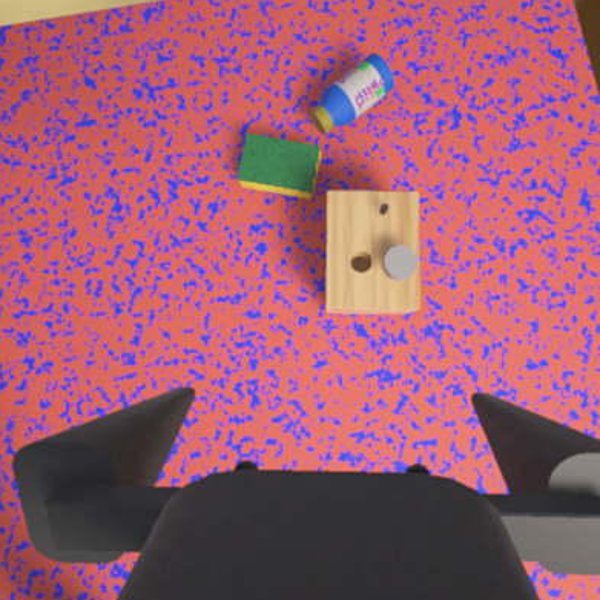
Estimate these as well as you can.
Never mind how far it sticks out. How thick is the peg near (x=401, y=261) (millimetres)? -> 31mm.
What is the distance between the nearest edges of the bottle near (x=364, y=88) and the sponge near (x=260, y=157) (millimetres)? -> 18mm.
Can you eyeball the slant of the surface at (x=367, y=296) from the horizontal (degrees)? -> 0°.
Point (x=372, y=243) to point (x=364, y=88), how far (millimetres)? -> 188mm.
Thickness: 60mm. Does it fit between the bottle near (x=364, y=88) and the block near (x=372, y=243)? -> Yes.
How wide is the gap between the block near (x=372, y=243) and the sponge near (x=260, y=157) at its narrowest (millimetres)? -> 27mm.
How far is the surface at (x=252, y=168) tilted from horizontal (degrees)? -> 0°.
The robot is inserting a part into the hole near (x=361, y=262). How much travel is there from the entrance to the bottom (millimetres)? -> 24mm.
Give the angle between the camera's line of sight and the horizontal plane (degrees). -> 83°.
